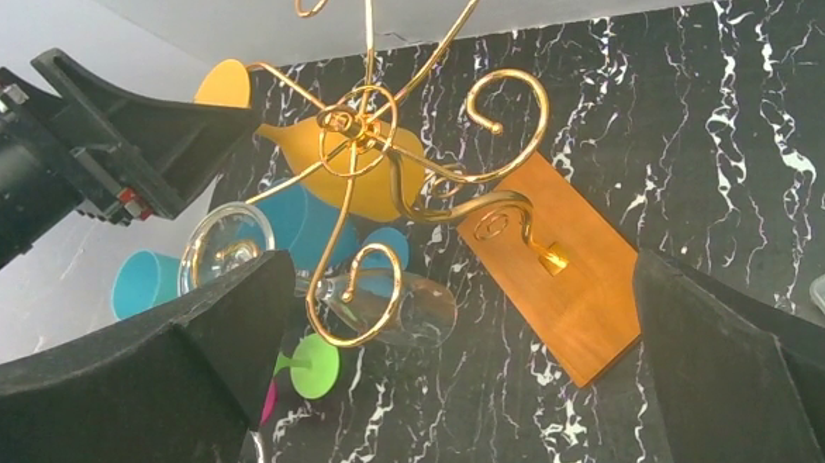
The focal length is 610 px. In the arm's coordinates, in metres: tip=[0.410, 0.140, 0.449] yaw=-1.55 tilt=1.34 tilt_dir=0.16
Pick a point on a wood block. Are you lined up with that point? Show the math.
Wood block: pixel (575, 304)
Where the gripper would land, going straight down: (735, 396)
Gap right in the image ≈ -0.120 m
Gap up in the image ≈ 0.087 m
Image right, in the arm's axes = (cos(yaw), sin(yaw)) = (cos(-1.55), sin(-1.55)) = (0.021, -1.000)
Image up, in the arm's axes = (-sin(yaw), cos(yaw)) = (1.000, 0.021)
Move = gap right × image right + gap up × image up = -0.120 × (0.021, -1.000) + 0.087 × (1.000, 0.021) = (0.084, 0.122) m
New position = tip + move = (0.410, 0.140) + (0.084, 0.122) = (0.494, 0.262) m
Distance to move = √(0.084² + 0.122²) = 0.148 m
Lined up (within 0.02 m)? 0.148 ≥ 0.02, so no
